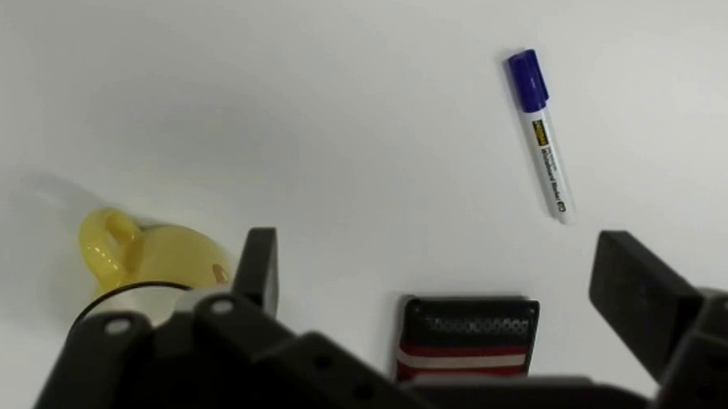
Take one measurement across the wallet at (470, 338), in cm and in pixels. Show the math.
Physical span ≈ 10.8 cm
Edges: (396, 338), (534, 338)
Span in pixels = 534 - 396 = 138 px
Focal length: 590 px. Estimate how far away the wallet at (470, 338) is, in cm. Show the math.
Distance from the camera = focal length × physical span / span in pixels = 590 × 10.8 / 138 = 46.2 cm
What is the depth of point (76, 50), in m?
0.35
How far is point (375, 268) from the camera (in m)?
0.43
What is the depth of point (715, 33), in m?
0.40
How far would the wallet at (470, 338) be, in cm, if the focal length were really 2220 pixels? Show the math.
Distance from the camera = focal length × physical span / span in pixels = 2220 × 10.8 / 138 = 173.7 cm
